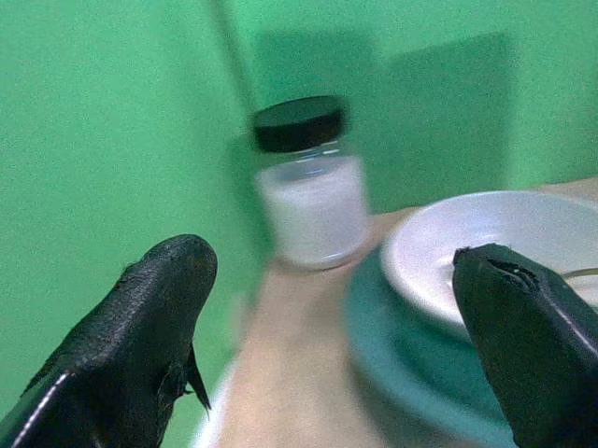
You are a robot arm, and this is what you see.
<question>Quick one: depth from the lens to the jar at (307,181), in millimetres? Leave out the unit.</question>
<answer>364</answer>
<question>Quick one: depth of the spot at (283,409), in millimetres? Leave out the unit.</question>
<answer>267</answer>
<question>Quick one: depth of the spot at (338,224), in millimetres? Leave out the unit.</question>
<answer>387</answer>
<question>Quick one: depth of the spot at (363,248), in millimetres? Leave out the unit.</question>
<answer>422</answer>
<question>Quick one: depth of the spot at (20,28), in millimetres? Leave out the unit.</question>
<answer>186</answer>
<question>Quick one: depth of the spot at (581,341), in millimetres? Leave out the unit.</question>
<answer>61</answer>
